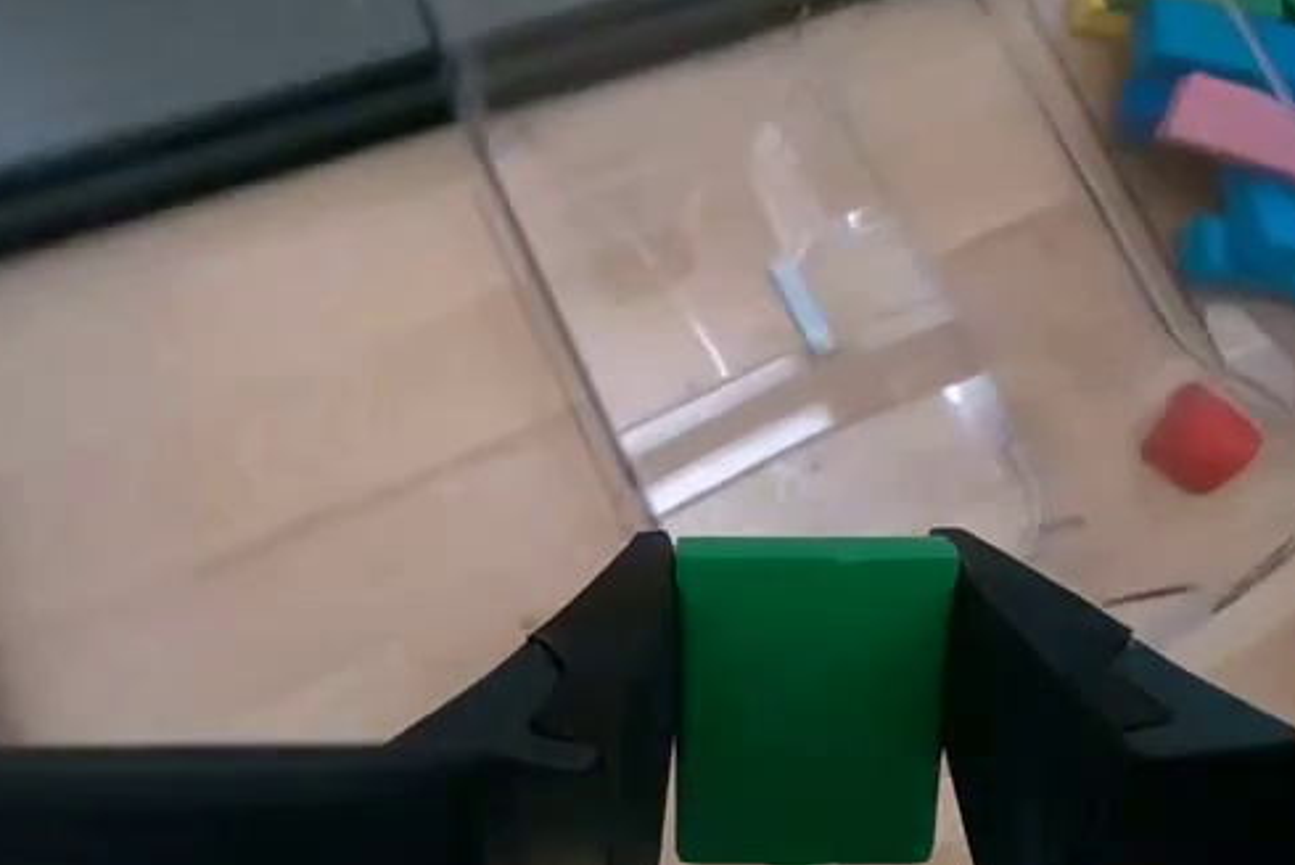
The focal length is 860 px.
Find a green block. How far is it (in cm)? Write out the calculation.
Position in the image: (815, 612)
Endpoints: (683, 700), (939, 700)
Span in the image = 939 - 683 = 256 px
Actual span ~ 2.7 cm
Distance = focal length * actual span / span in the image = 860 * 2.7 / 256 = 9.1 cm
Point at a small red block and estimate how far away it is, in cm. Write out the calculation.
Position in the image: (1203, 443)
Endpoints: (1160, 415), (1242, 470)
Span in the image = sqrt((1242 - 1160)**2 + (470 - 415)**2) = 99 px
Actual span ~ 3.6 cm
Distance = focal length * actual span / span in the image = 860 * 3.6 / 99 = 31.3 cm
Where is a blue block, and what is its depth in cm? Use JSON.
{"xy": [1190, 41], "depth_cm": 34.2}
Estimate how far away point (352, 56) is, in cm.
29.7
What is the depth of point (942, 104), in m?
0.35
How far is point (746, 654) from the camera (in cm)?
9.1
